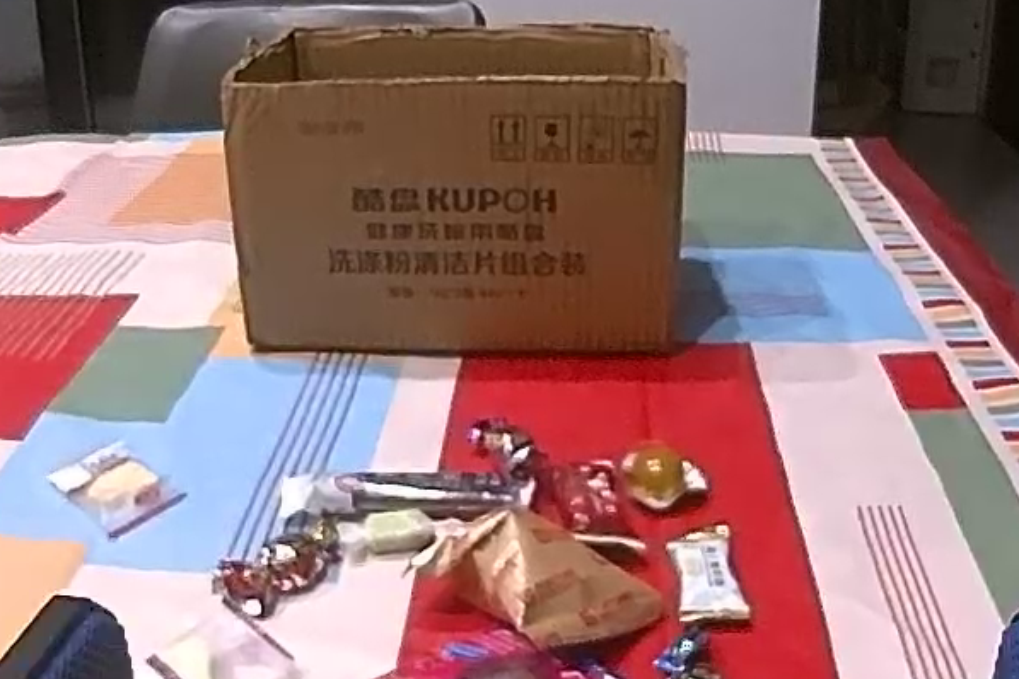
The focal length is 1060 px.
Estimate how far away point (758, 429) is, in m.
0.501
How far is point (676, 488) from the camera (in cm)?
44.5
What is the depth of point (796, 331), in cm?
59.2
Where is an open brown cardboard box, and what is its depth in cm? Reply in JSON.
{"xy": [456, 207], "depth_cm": 52.6}
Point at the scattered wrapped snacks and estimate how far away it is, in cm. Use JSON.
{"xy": [529, 584], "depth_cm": 34.9}
